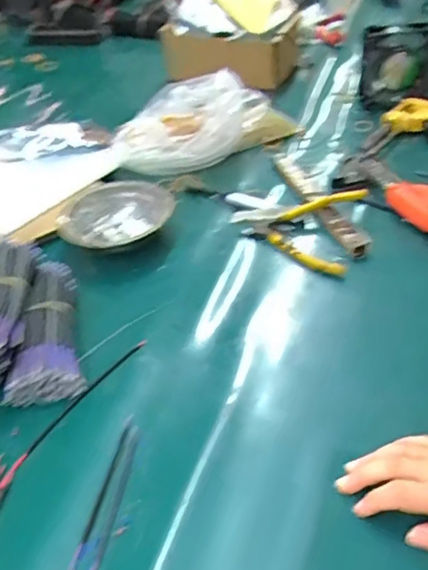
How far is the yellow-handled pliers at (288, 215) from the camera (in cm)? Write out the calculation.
Opposite edges: (232, 221), (367, 191)
Physical span parallel to the image plane ≈ 17.1 cm
Apparent span = √((367 − 232)² + (221 − 191)²) = 138 px
Focal length ≈ 540 px
Depth = focal length × physical span ÷ apparent span = 540 × 17.1 ÷ 138 = 66.9 cm
